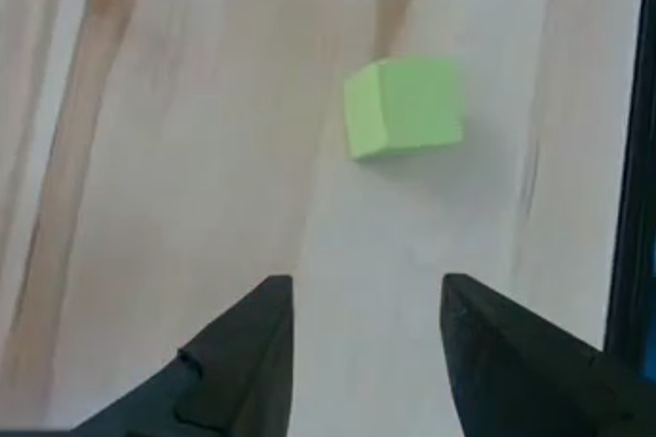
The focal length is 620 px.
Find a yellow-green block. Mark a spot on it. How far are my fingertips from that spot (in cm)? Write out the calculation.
Where the fingertips would meet: at (375, 307), depth ≈ 11.0 cm
Yellow-green block: at (400, 95), depth ≈ 20.2 cm
Ahead = object depth − fingertip depth = 20.2 − 11.0 = 9.2 cm
Right of the fingertips ≈ 1.7 cm
Down from the fingertips ≈ -5.3 cm
Total distance = √(ahead² + right² + down²) = √(9.2² + 1.7² + (-5.3)²) = 10.8 cm
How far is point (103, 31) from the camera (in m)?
0.20
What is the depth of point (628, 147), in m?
0.27
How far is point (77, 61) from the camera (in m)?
0.20
